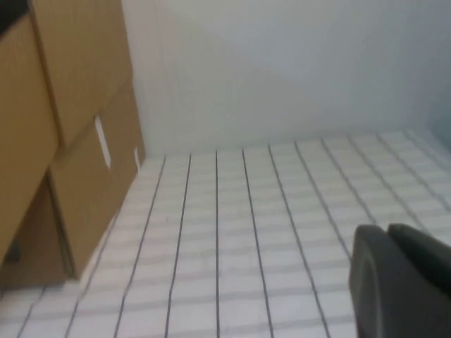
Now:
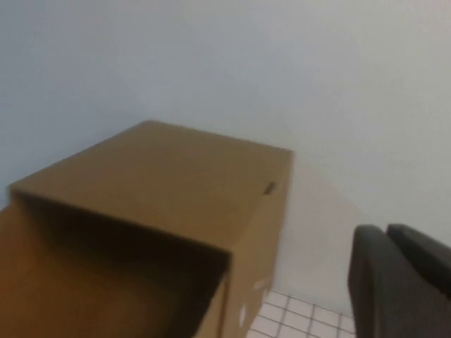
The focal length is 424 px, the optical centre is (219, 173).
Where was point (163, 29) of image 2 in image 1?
out of view
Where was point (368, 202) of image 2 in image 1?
[191, 14]
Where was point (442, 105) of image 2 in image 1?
out of view
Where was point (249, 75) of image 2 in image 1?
out of view
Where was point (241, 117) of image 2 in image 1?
out of view
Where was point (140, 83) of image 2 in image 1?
out of view
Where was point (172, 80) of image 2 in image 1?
out of view
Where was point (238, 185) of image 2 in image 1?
out of view
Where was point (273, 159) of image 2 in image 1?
out of view
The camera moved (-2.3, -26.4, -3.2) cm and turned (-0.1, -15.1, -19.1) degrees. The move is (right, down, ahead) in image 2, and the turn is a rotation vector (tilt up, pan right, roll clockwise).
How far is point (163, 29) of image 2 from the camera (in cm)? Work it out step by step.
Match in image 1: out of view, so can't triangulate
Estimated depth ≈ 67.7 cm
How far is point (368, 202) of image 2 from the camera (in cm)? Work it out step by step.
Match in image 1: (191, 14)
Lens distortion: small
With the camera's turn undone = (191, 14) rotated by (0.1, 15.1, 19.1) degrees = (358, 26)
Parallax in y = 26 - 202 = -176 px
Pixels from centre = 26 - 173 = -147 px
Depth = (focal length · move down - pixels from centre · move ahead) / parallax = (424 · (-26.4) - (-147) · (-3.2)) / (-176) = (-11193.6 - 470.4) / (-176) = -11664 / (-176) = 66.3 cm
